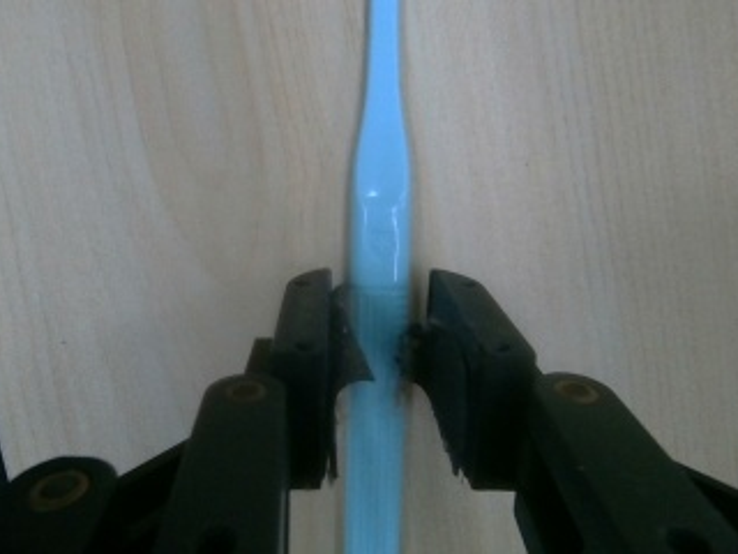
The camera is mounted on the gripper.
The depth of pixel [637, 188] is eleven centimetres.
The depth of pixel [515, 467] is eight centimetres.
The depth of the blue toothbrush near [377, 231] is eleven centimetres.
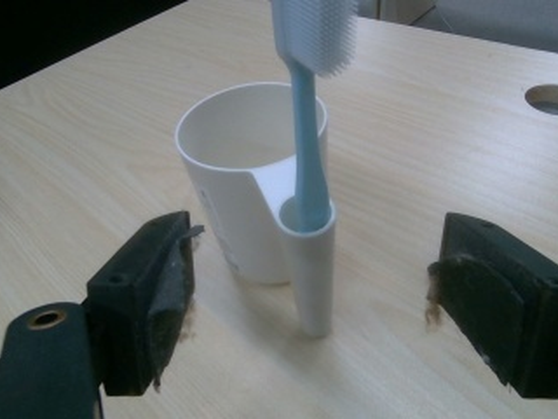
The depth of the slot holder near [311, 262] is fifteen centimetres.
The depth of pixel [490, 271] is eight centimetres.
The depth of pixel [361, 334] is twenty-one centimetres.
